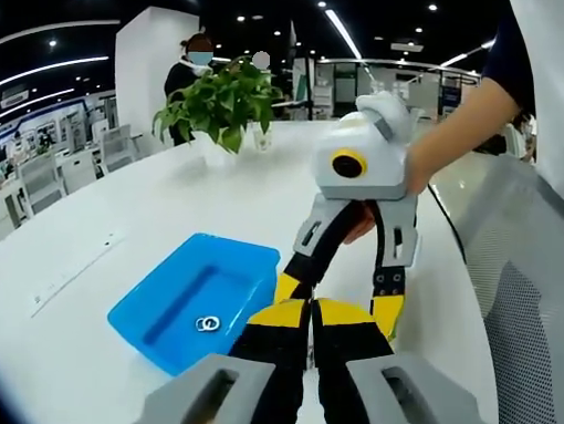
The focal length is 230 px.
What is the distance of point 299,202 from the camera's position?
46.9cm

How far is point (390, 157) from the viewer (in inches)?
6.02

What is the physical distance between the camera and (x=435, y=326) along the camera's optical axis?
18.3 cm

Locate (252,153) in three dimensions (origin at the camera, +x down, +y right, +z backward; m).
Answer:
(-0.223, -0.115, -0.871)

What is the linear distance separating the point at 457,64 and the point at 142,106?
21.841ft

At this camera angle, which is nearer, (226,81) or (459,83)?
(226,81)

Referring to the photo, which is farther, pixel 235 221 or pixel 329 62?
pixel 329 62

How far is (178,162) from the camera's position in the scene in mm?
866

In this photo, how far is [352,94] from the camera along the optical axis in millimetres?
4739

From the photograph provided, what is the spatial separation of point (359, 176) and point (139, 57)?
350.5cm

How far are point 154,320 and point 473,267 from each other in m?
0.431

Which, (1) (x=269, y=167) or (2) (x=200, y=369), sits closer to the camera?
(2) (x=200, y=369)

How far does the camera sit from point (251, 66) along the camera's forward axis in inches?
23.98

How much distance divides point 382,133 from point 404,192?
51mm

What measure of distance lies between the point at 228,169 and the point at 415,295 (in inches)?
24.27

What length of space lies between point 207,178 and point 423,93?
5708 millimetres

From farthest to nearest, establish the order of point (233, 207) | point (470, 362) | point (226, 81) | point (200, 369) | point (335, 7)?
point (335, 7)
point (226, 81)
point (233, 207)
point (470, 362)
point (200, 369)

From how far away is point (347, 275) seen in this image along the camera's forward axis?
27.7 centimetres

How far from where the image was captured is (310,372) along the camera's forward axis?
6.64 inches

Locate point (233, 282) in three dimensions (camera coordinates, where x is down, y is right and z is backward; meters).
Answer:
(0.088, -0.061, -0.279)

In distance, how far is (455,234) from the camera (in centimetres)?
31.5

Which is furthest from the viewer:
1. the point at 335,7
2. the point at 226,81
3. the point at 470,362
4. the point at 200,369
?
the point at 335,7

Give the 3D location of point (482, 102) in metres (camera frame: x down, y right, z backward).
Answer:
(-0.125, 0.231, -0.172)
